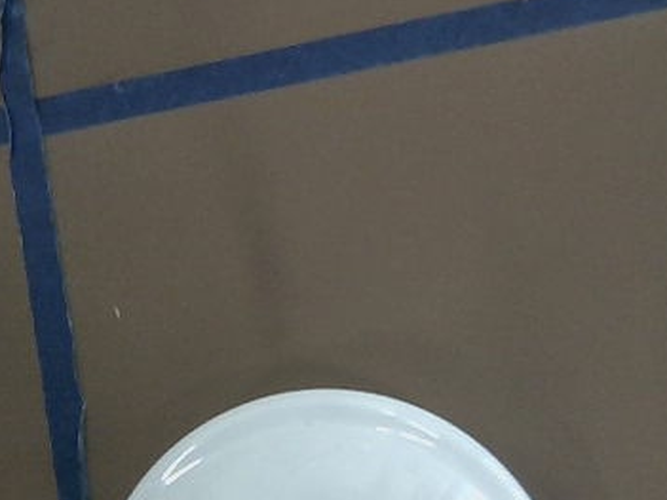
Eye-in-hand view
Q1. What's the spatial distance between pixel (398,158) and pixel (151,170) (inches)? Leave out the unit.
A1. 2.4

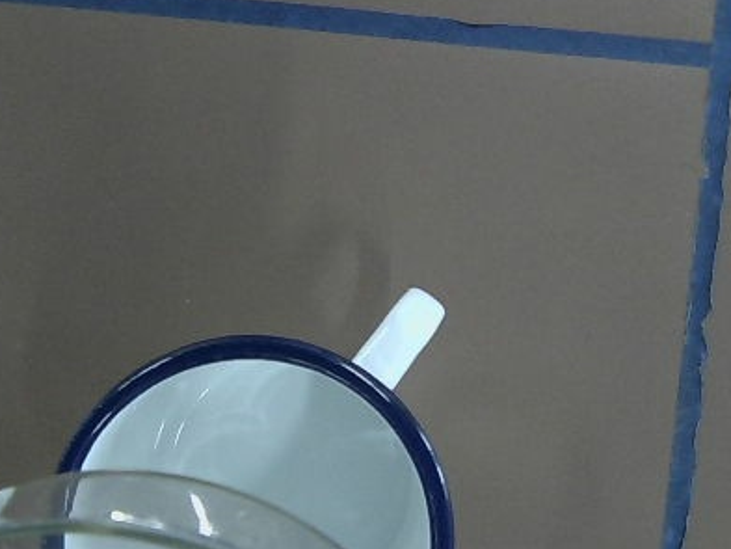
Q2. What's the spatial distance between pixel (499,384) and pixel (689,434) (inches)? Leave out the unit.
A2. 2.9

